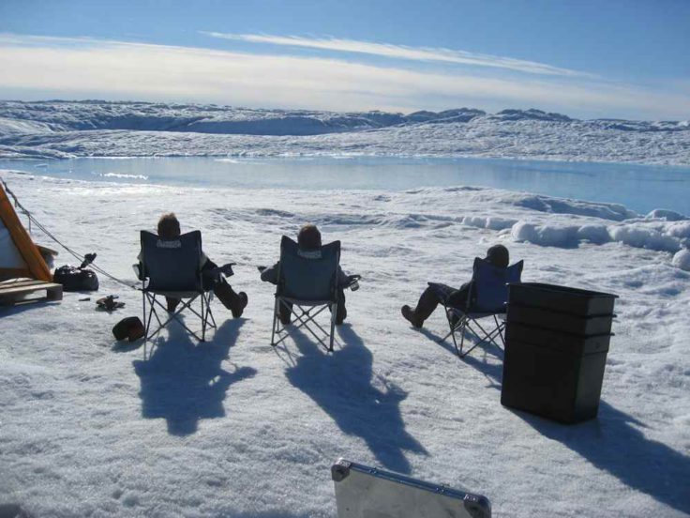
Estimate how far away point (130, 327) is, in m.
5.227
